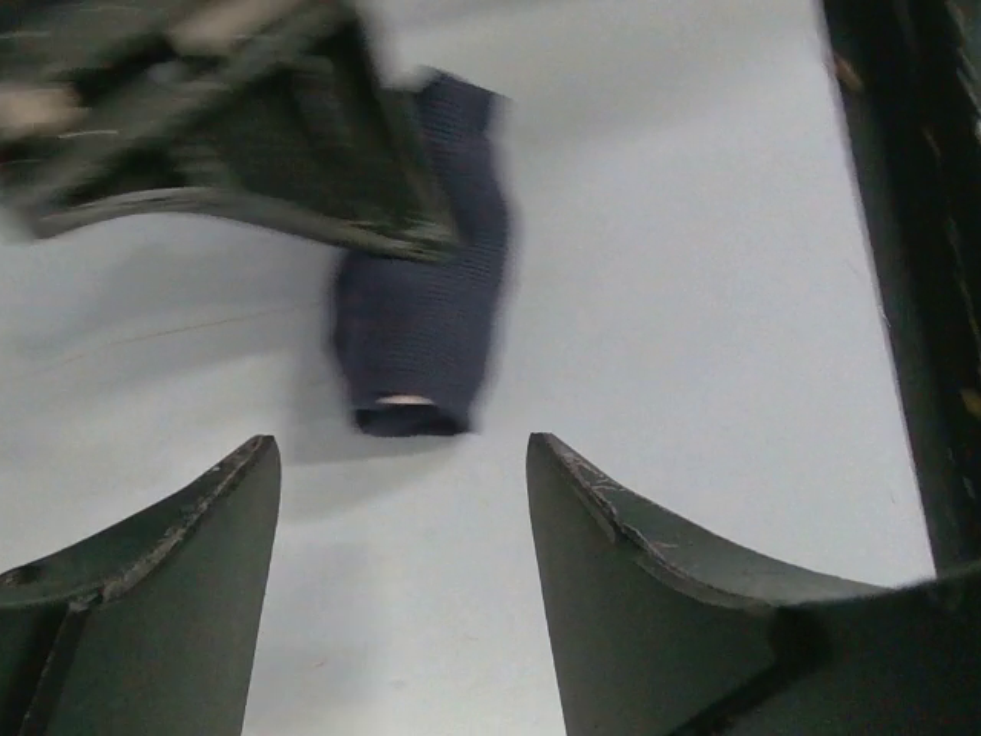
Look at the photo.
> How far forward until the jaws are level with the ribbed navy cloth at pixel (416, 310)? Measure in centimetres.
approx. 7.0 centimetres
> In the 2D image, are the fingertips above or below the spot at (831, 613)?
above
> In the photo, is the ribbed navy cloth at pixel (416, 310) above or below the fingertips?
above
